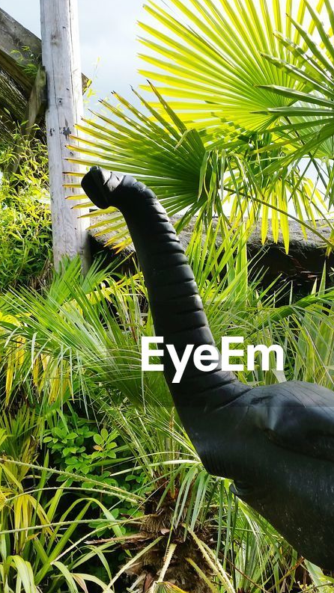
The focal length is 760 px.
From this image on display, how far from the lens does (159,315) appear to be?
1.51 m

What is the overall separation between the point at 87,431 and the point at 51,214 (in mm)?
1409

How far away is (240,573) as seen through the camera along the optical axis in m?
3.16

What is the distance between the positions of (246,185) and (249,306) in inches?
21.2

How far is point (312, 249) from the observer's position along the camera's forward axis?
490 cm

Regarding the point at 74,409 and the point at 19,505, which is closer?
the point at 19,505

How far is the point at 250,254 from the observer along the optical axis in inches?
194

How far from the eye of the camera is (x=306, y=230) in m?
4.86

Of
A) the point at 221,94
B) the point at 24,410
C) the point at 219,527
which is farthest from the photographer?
the point at 24,410

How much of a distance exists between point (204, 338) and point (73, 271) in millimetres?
2561

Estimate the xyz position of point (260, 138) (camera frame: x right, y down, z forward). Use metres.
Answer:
(0.39, -0.64, 3.17)

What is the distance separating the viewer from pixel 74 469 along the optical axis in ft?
13.0

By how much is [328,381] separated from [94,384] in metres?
0.94

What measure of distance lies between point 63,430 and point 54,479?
1.45 ft

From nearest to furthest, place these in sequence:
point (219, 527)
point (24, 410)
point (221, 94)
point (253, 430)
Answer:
point (253, 430)
point (219, 527)
point (221, 94)
point (24, 410)

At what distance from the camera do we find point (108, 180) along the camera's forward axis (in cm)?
156

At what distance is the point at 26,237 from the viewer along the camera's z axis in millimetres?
4951

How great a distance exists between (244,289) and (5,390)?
6.35 ft

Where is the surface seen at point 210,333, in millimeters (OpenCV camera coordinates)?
(85, 73, 1507)

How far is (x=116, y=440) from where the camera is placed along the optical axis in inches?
168

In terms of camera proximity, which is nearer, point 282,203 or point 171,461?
point 171,461

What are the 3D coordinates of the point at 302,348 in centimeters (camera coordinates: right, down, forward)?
(53, 20, 294)
